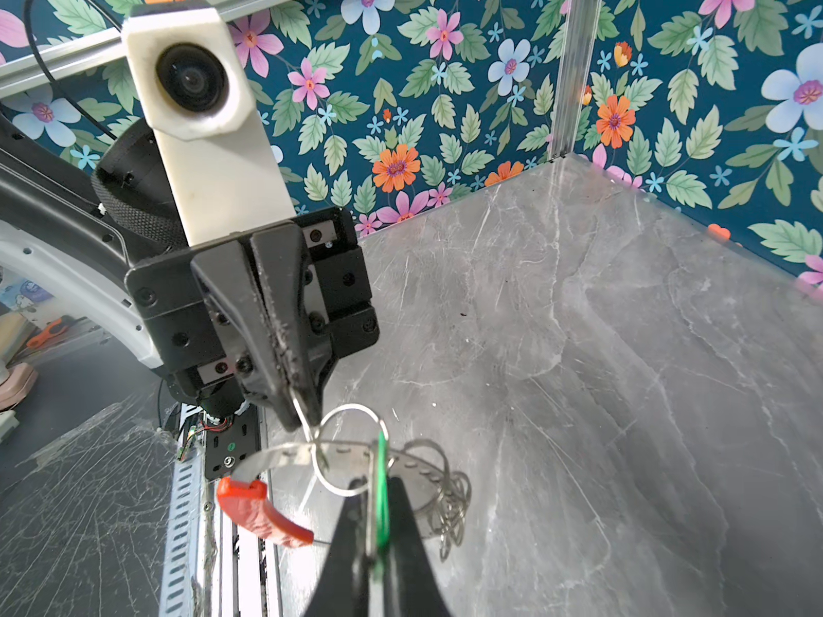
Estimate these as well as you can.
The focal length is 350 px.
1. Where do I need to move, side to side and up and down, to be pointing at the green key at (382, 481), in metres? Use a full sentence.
You point straight at the green key at (382, 481) after moving 0.003 metres to the right and 0.012 metres up.
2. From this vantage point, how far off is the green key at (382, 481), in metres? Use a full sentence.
The range from the camera to the green key at (382, 481) is 0.084 metres.
